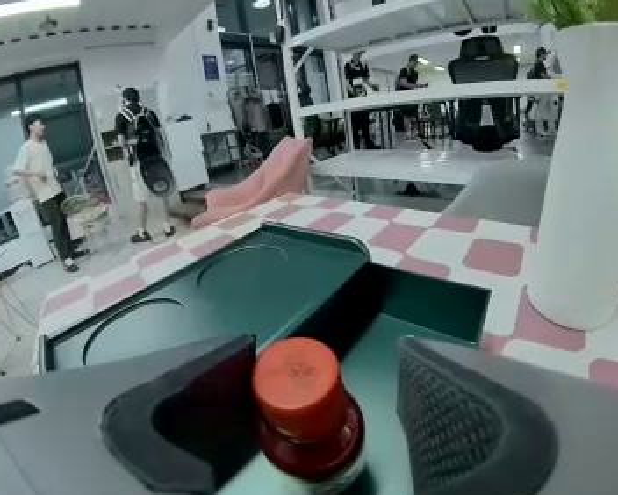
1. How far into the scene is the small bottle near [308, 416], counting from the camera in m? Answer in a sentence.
The small bottle near [308, 416] lies at roughly 0.08 metres from the camera.
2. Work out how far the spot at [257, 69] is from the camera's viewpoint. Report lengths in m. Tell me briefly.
The camera depth at the spot at [257, 69] is 4.91 metres.
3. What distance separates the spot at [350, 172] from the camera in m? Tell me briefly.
The depth of the spot at [350, 172] is 1.46 metres.
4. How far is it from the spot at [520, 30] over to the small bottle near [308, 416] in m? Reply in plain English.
Straight-line distance, the spot at [520, 30] to the small bottle near [308, 416]: 7.60 metres.
